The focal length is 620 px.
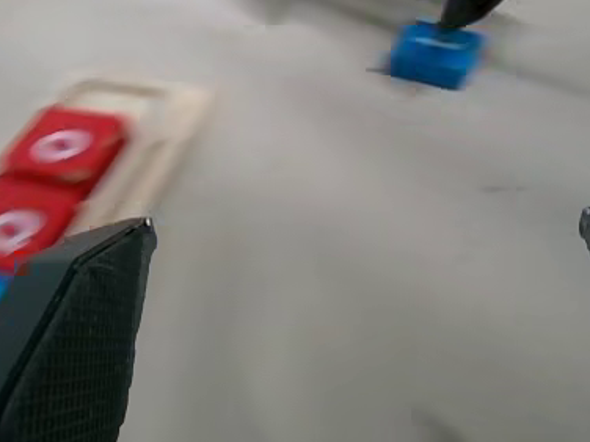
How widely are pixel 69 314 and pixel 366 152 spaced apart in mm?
146

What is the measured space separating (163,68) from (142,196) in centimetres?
7.0

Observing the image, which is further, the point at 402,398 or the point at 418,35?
the point at 418,35

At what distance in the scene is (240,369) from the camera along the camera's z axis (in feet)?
0.50

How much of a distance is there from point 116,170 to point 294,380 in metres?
0.10

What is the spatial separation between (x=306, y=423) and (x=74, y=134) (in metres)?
0.12

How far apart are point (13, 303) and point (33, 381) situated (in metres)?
0.01

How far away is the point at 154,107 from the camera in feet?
0.74

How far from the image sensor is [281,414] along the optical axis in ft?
0.47

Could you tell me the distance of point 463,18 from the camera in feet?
0.74

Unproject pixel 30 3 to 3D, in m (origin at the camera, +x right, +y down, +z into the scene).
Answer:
(-0.119, -0.098, 0.277)

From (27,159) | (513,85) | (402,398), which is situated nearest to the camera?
(402,398)

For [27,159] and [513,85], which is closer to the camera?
[27,159]

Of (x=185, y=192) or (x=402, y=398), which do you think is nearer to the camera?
(x=402, y=398)

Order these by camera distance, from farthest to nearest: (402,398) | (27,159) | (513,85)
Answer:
(513,85) > (27,159) > (402,398)

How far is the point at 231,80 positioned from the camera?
23.5 cm

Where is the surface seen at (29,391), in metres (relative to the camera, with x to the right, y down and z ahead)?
(-0.026, 0.017, 0.062)

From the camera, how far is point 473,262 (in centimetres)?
17.2

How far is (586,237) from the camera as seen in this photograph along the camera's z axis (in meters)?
0.10

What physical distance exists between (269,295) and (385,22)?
14.7 centimetres

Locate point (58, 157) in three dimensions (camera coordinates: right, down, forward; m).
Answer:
(-0.072, -0.020, 0.192)

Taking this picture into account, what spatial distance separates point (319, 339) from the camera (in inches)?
6.16

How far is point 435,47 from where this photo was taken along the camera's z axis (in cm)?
23.1
